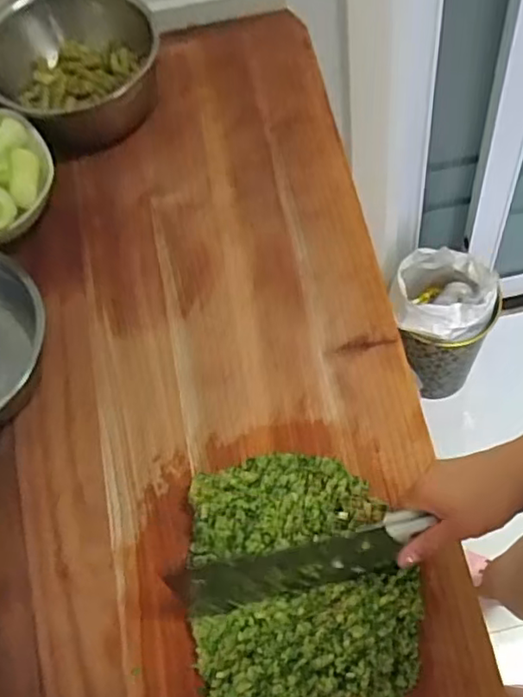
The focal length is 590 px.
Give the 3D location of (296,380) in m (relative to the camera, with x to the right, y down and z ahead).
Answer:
(0.039, 0.044, 0.626)

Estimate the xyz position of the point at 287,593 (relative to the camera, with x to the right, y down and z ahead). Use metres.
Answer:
(0.021, 0.217, 0.478)

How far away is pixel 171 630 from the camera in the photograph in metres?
0.501

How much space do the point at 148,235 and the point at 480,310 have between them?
76.6 cm

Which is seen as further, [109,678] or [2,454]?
[2,454]

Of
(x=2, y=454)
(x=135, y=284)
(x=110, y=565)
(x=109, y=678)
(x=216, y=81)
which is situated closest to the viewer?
(x=109, y=678)

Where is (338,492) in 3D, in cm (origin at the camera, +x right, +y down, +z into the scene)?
(7.3, 13.9, 53.5)

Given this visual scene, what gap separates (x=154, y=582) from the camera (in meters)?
0.525

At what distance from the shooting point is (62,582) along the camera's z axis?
1.777 ft

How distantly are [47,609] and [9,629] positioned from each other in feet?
0.122

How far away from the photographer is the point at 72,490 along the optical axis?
0.590 metres

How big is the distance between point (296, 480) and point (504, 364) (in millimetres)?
1226

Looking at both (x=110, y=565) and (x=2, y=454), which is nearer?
(x=110, y=565)

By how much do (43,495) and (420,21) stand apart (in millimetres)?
974

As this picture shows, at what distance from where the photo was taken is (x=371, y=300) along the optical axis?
2.208 ft

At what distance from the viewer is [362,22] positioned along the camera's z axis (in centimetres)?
115.6

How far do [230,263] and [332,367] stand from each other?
180 mm

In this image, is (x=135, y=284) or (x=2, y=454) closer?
(x=2, y=454)

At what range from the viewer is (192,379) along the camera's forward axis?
63.6 cm

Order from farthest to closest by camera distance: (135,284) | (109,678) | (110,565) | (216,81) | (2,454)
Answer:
(216,81), (135,284), (2,454), (110,565), (109,678)

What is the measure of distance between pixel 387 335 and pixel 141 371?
10.25 inches

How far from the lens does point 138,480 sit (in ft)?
1.942

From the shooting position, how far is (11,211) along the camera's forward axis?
717 millimetres
